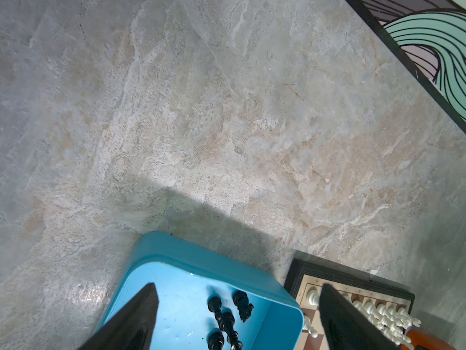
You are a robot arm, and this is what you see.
If the image's left-right axis were kept as is, which side of the black pawn near (241,300) would the white pawn near (314,336) be on: left or right? Right
Quick one, camera's view: which side of the white pawn near (314,336) is closer to the gripper, right or left? Left
